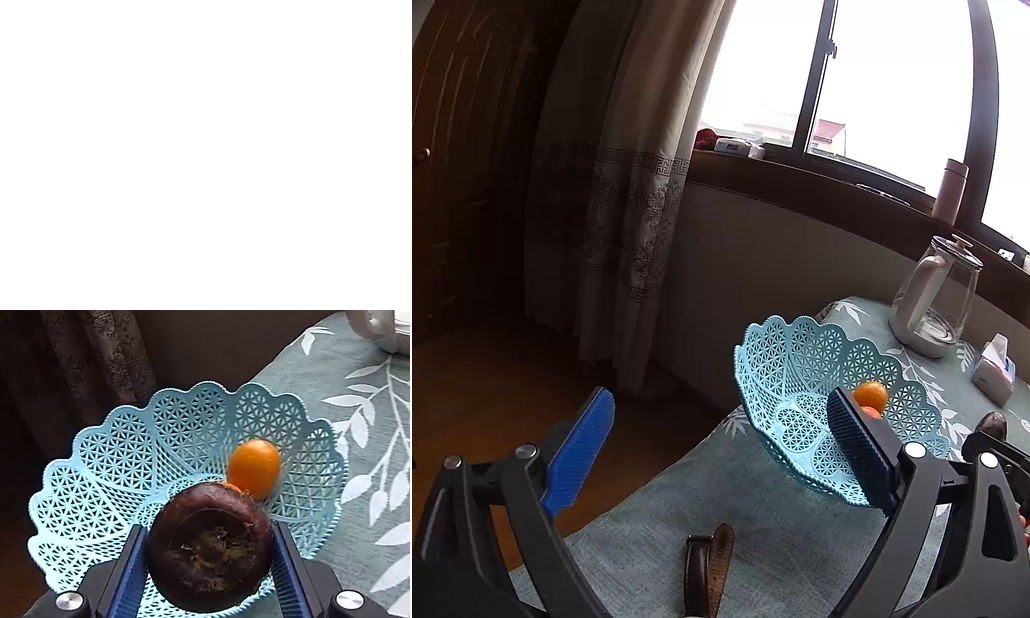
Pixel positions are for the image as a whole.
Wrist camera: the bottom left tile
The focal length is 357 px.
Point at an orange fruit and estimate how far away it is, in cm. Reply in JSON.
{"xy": [255, 468], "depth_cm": 24.6}
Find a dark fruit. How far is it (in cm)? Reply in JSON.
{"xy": [210, 546], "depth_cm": 10.7}
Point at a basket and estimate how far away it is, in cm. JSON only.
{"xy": [109, 500], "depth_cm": 28.5}
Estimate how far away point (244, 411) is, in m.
0.303
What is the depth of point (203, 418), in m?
0.317
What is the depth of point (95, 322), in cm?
85.3
